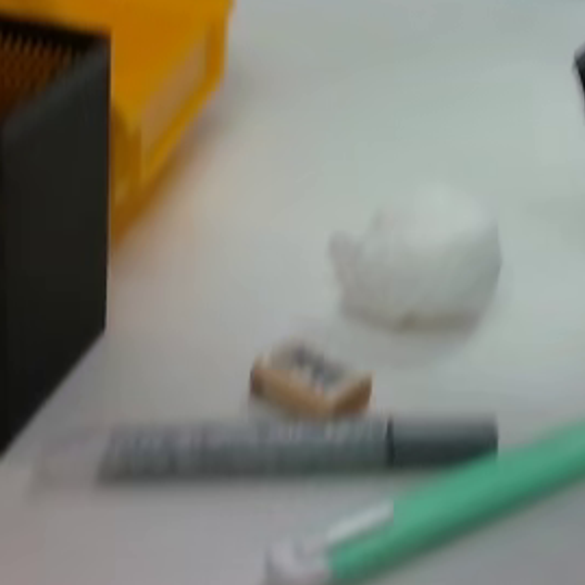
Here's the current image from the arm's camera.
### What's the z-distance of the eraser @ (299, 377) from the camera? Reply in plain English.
Around 404 millimetres.

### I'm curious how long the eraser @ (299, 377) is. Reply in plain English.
My estimate is 35 millimetres.

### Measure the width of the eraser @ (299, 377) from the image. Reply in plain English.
Approximately 22 millimetres.

